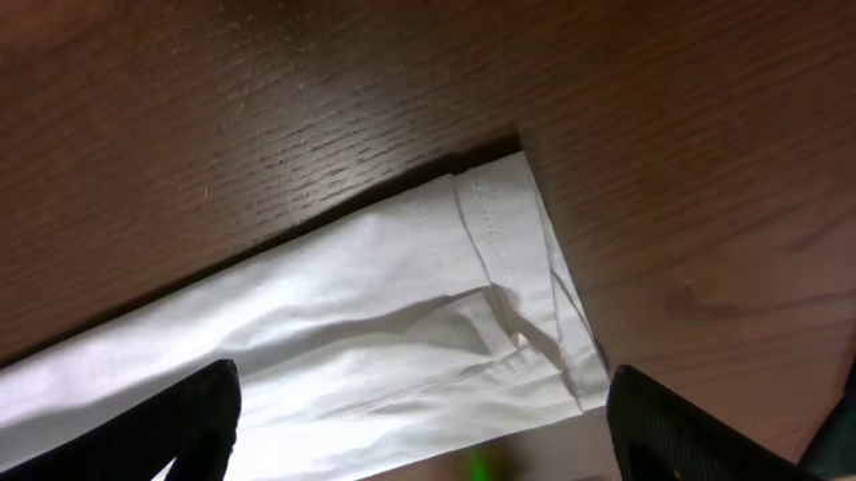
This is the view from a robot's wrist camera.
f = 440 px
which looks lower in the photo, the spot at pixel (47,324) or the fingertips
In the photo, the fingertips appear lower than the spot at pixel (47,324).
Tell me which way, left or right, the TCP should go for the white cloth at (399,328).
The white cloth at (399,328)? left.
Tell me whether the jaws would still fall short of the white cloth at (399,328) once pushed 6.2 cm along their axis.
Yes.
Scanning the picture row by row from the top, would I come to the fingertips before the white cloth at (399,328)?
No.
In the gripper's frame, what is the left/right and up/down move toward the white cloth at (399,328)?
It's 1.2 cm to the left and 4.6 cm down.
